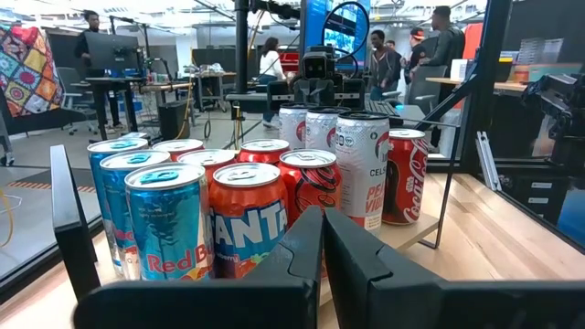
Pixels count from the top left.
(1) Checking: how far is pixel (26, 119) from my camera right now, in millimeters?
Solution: The camera is 4447 mm from pixel (26, 119).
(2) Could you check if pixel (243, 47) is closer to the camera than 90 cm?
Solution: nope
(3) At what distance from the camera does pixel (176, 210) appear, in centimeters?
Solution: 18.7 cm or so.
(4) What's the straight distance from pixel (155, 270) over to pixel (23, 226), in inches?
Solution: The distance is about 107.2 in.
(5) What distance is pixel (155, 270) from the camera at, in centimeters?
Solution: Looks like 19.6 cm.
